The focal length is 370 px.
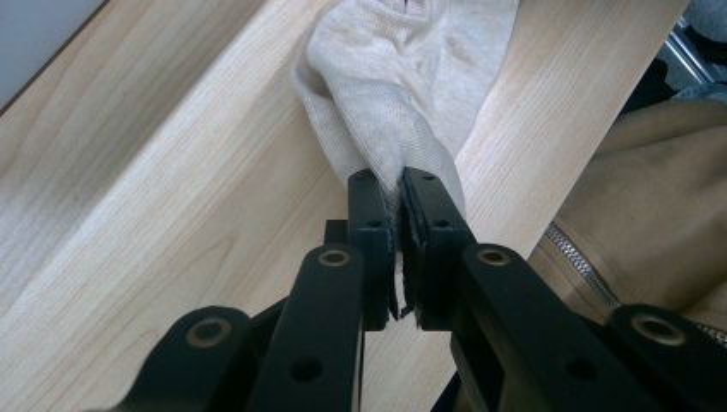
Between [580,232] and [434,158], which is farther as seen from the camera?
[580,232]

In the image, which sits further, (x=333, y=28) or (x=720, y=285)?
(x=720, y=285)

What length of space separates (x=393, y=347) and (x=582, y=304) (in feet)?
0.405

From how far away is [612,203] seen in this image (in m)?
0.228

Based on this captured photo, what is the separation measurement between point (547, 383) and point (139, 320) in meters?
0.156

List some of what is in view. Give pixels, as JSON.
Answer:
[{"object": "sock", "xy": [403, 78]}]

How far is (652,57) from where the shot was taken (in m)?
0.215

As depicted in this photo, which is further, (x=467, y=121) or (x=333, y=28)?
(x=467, y=121)

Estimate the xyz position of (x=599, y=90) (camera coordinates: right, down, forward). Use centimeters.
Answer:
(13.2, -6.4, 20.5)

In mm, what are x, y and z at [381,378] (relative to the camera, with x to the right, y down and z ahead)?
(9, 82, 174)

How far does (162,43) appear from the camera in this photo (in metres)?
0.152

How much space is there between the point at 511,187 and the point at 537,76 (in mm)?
61

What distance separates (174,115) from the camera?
153mm

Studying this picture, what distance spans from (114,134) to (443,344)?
0.568ft

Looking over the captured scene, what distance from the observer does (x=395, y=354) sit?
176mm

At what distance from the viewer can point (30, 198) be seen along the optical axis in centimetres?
14.1

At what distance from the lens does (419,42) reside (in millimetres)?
166

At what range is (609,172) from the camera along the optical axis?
239 millimetres
